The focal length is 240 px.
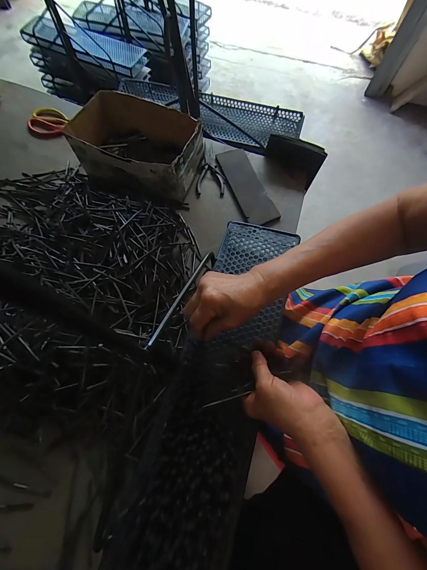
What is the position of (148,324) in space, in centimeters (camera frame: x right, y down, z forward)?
(-11.9, 7.2, 43.8)

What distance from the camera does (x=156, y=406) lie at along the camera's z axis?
0.41 meters

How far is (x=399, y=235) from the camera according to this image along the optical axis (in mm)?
305

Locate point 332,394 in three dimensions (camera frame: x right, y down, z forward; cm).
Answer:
(15.8, 14.6, 31.9)

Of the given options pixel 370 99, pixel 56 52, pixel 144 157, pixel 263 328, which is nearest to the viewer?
pixel 263 328

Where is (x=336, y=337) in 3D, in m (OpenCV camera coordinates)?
(0.198, 0.084, 0.385)

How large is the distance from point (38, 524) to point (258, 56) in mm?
2965

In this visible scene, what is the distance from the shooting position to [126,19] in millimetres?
1226

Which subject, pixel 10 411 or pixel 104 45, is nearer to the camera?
pixel 10 411

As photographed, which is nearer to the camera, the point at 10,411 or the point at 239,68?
the point at 10,411

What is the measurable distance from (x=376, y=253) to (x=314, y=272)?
8.6cm

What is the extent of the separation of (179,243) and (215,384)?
0.33m

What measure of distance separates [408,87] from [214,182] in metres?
1.92

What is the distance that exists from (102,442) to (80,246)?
34.2cm

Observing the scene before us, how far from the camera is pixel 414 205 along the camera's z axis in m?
0.28

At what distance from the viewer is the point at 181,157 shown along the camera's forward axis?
1.717 ft

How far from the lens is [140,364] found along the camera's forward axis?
405 millimetres

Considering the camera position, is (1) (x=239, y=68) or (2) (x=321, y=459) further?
(1) (x=239, y=68)

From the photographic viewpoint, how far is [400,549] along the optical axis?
210 millimetres

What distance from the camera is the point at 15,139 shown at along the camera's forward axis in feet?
2.11

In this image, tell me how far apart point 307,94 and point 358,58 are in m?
0.65

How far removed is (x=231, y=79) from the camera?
1882 mm

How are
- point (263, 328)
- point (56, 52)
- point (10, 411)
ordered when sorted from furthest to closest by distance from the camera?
point (56, 52) → point (263, 328) → point (10, 411)
